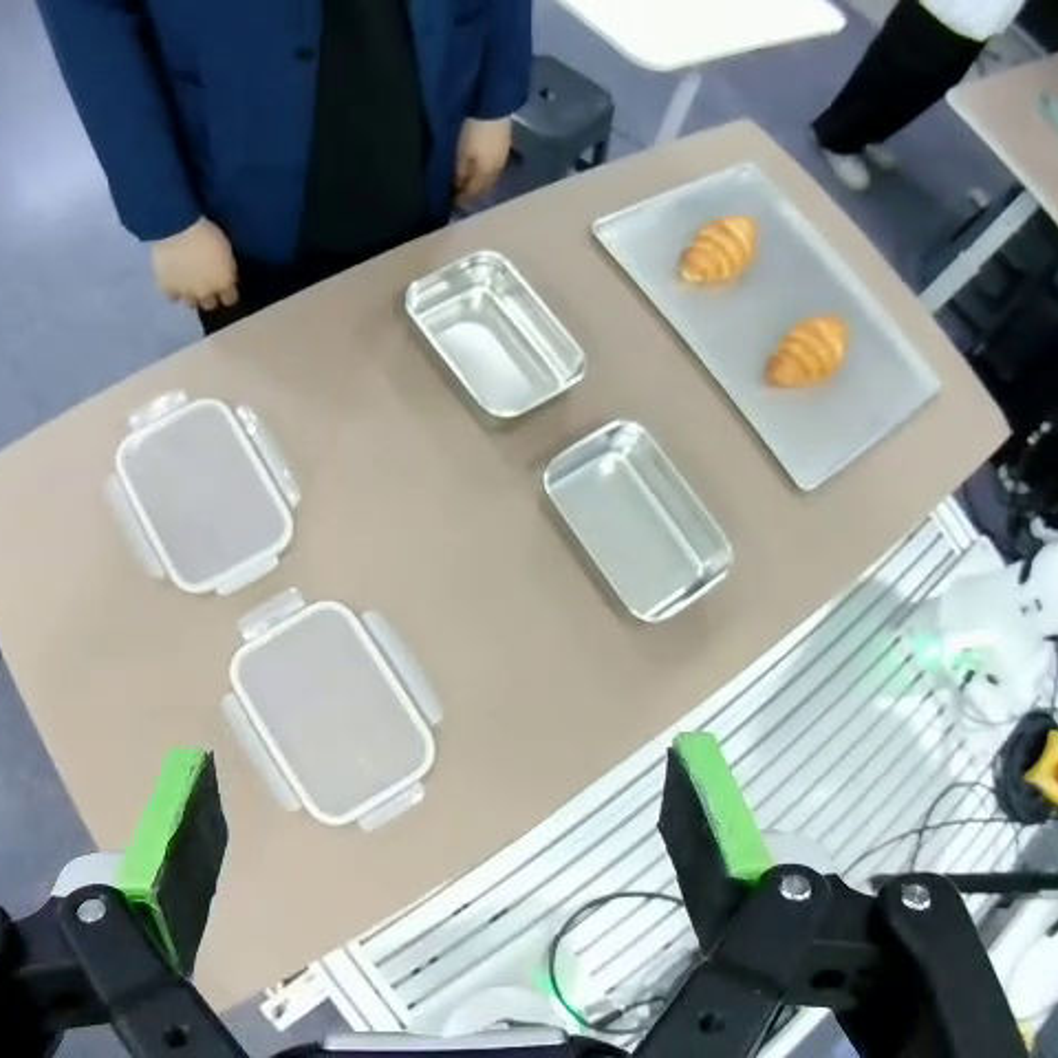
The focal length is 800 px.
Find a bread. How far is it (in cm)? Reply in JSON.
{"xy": [719, 252], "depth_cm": 87.8}
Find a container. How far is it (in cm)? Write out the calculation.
Location: (503, 347)
Edges: (449, 265), (542, 404)
Size in the image = sqrt((542 - 449)^2 + (404 - 265)^2) = 167 px
Real size: about 18.2 cm
Distance from the camera = focal length * real size / size in the image = 800 * 18.2 / 167 = 87.2 cm
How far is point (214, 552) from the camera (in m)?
0.742
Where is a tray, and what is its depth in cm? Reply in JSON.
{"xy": [818, 428], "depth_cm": 85.9}
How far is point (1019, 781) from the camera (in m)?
0.865
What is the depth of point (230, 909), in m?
0.645
